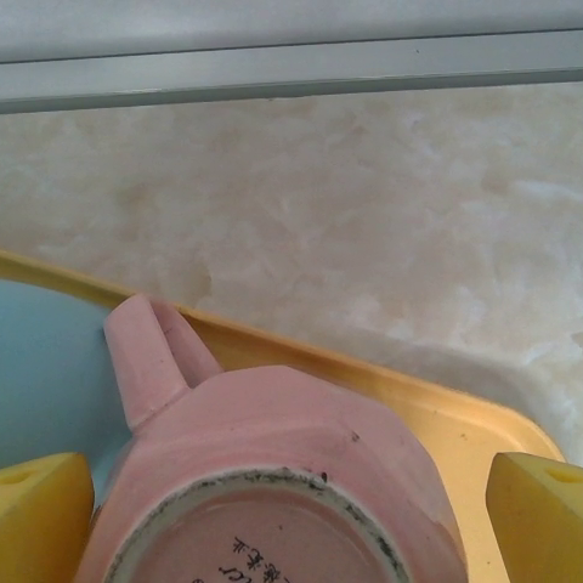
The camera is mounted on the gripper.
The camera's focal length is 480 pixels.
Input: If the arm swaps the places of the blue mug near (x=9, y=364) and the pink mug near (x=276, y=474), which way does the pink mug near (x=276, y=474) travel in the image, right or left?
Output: Left.
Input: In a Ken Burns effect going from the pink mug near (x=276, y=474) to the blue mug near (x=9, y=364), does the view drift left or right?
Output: Left.
